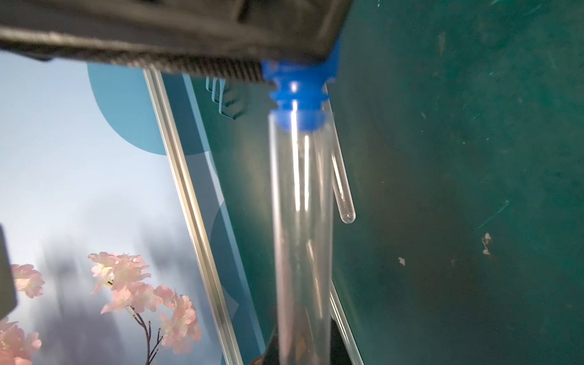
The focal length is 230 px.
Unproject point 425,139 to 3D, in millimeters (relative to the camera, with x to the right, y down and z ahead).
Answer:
(84, -25, 143)

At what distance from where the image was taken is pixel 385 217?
0.179m

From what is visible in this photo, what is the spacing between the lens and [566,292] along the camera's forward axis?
10.1 centimetres

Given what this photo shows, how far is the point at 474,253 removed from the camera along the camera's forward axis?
5.16 inches

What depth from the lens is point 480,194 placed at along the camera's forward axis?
0.406 ft

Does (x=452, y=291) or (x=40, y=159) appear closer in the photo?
(x=452, y=291)

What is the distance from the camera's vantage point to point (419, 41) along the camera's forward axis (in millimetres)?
137

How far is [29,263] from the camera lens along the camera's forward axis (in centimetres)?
39.7

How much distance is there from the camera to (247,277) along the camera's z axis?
51.6 centimetres

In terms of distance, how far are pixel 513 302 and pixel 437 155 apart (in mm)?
86

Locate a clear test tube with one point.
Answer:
(298, 220)

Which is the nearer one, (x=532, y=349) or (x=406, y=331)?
(x=532, y=349)

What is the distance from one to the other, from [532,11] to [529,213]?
84mm

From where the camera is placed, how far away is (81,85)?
471 mm

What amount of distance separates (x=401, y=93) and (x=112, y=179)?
526mm

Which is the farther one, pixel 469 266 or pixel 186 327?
pixel 186 327

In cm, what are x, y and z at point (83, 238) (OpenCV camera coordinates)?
(-37.7, 9.5, 43.4)

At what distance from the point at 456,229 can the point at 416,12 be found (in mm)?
122
